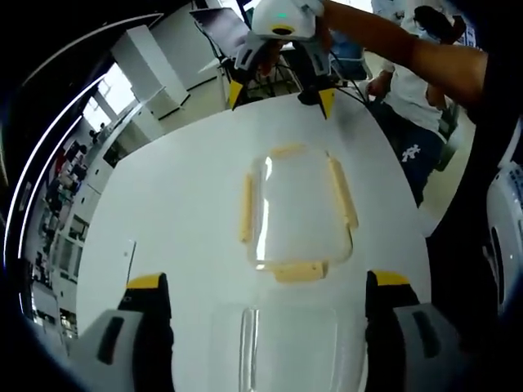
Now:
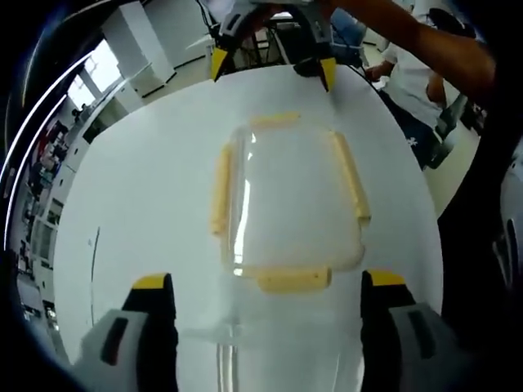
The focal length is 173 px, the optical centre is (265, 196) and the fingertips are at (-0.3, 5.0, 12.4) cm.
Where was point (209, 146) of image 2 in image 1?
[234, 173]
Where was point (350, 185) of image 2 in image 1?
[341, 201]
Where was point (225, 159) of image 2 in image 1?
[247, 185]
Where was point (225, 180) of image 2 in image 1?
[248, 202]
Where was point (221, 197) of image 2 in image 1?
[245, 214]
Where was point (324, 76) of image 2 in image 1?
[323, 105]
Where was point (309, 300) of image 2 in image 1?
[310, 287]
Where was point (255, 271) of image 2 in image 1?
[272, 266]
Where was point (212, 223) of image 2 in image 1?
[238, 233]
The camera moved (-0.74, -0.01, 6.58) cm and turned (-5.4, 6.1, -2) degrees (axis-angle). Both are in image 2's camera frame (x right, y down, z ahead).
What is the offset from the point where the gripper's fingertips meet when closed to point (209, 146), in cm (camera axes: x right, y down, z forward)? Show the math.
In image 1: (234, 173)
Lens distortion: small
Without the rotation = (234, 173) rotated by (5.4, -6.1, 2) degrees = (215, 154)
Shift in y = 154 - 146 = 8 px, too small to triangulate
Estimated depth ~ 24.3 cm
Right of the camera ~ -8.4 cm
Down from the camera ~ -7.5 cm
Offset = (right, down, depth) - fingertips = (-8.4, -7.5, 24.3) - (-0.3, 5.0, 12.4) = (-8.1, -12.5, 11.9) cm
Is that point where the fingertips would close? no
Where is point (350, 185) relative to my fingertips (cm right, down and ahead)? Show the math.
In image 1: (341, 201)
Lens distortion: small
Without the rotation = (341, 201) rotated by (5.4, -6.1, 2) degrees = (320, 187)
Shift in x = 320 - 350 = -30 px
Pixels from centre = 320 - 265 = 55 px
Depth = (focal length * move right - pixels from centre * move ahead) / shift = (173 * (-0.74) - 55 * 6.58) / (-30) = (-128.02 - 361.9) / (-30) = -489.92 / (-30) = 16.3 cm
Right of the camera ~ 8.8 cm
Down from the camera ~ -1.1 cm
Offset = (right, down, depth) - fingertips = (8.8, -1.1, 16.3) - (-0.3, 5.0, 12.4) = (9.1, -6.1, 3.9) cm
Is that point where the fingertips would close? no
